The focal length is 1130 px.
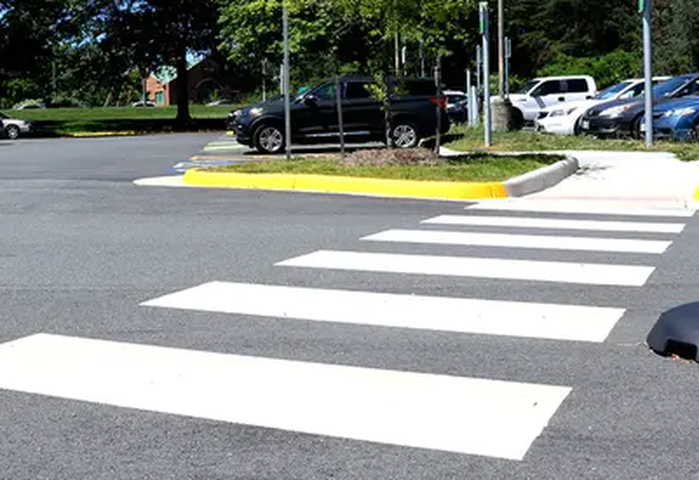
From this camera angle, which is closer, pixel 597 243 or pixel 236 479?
pixel 236 479

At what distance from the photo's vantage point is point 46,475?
3542 millimetres

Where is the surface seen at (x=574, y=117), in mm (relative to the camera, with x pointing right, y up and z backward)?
(5656, 3078, -29058)

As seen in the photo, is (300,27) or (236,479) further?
(300,27)

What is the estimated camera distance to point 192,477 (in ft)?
11.6

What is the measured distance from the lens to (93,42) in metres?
50.3

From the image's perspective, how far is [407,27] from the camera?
53.2ft

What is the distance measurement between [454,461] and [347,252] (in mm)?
4766

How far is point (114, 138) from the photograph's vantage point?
128ft

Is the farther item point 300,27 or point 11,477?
point 300,27

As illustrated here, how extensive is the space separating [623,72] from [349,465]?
2255 inches

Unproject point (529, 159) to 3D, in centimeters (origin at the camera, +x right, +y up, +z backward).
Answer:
(258, 116, -1654)

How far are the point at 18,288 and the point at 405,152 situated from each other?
10.5 meters

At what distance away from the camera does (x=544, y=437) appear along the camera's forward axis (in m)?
3.98

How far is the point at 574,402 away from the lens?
444cm

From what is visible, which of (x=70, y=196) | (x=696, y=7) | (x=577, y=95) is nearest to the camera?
(x=70, y=196)

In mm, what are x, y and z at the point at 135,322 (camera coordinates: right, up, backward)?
(-1121, -429, -5854)

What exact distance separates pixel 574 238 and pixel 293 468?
239 inches

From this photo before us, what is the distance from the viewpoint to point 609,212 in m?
11.7

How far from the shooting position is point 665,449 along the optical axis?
386 centimetres

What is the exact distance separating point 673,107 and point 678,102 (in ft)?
0.92

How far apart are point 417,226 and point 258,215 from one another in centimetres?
171

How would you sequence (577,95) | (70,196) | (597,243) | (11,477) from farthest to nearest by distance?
(577,95)
(70,196)
(597,243)
(11,477)
